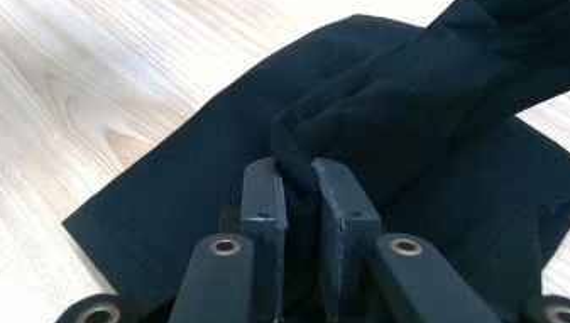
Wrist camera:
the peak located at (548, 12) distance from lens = 13.0 centimetres.
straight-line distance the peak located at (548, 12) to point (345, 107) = 7.4 centimetres.
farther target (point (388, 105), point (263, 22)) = Point (263, 22).
